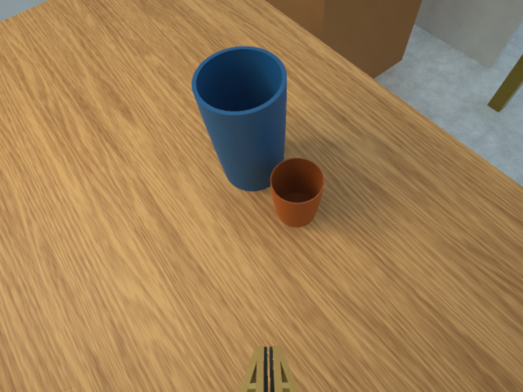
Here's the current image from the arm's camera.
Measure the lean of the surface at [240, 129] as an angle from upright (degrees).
1 deg

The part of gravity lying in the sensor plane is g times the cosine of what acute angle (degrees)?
61 deg

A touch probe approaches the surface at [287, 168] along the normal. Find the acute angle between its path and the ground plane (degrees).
1 deg

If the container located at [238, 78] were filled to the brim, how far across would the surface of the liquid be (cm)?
9.3 cm

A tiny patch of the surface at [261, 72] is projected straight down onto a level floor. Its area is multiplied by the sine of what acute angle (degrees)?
2 deg

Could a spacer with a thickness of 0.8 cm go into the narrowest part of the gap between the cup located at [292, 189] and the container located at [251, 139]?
yes

